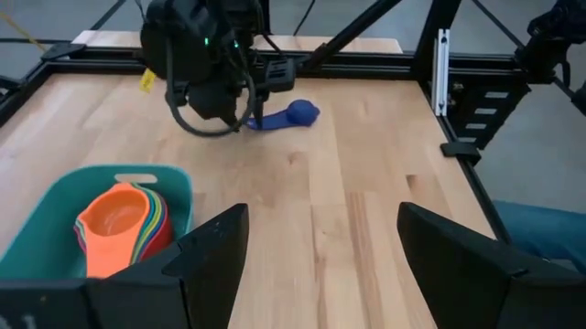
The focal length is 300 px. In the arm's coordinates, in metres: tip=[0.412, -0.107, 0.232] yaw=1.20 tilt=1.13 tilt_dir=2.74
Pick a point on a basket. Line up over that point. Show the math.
Basket: at (43, 256)
Going straight down, the gripper lands: below the picture
Offset right in the picture: about -0.243 m
Offset up in the picture: about 0.073 m
Picture right, in the arm's axes = (cos(yaw), sin(yaw)) = (cos(1.20), sin(1.20)) = (0.362, 0.932)
Picture up, in the arm's axes = (-sin(yaw), cos(yaw)) = (-0.932, 0.362)
Move = offset right * picture right + offset up * picture up = -0.243 * (0.362, 0.932) + 0.073 * (-0.932, 0.362) = (-0.156, -0.200) m
Goal = tip + move = (0.412, -0.107) + (-0.156, -0.200) = (0.256, -0.307) m
Distance to move = sqrt((-0.156)^2 + (-0.200)^2) = 0.254 m
Already lined up (within 0.02 m)? 0.254 >= 0.02, so no
